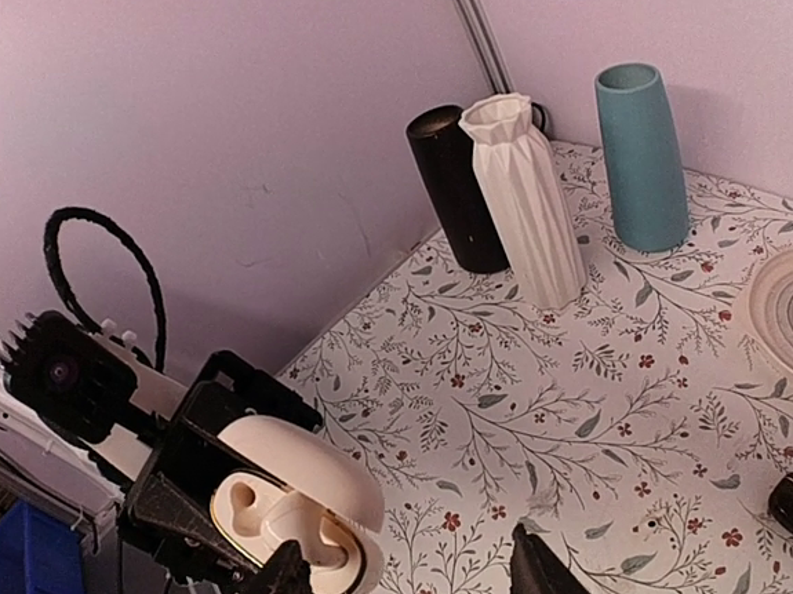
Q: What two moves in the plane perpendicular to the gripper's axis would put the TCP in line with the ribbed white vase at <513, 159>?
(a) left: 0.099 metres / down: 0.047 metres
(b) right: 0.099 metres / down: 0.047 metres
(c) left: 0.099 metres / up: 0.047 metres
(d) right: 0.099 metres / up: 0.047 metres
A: d
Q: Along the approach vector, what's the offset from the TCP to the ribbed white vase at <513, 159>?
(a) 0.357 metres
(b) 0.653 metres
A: a
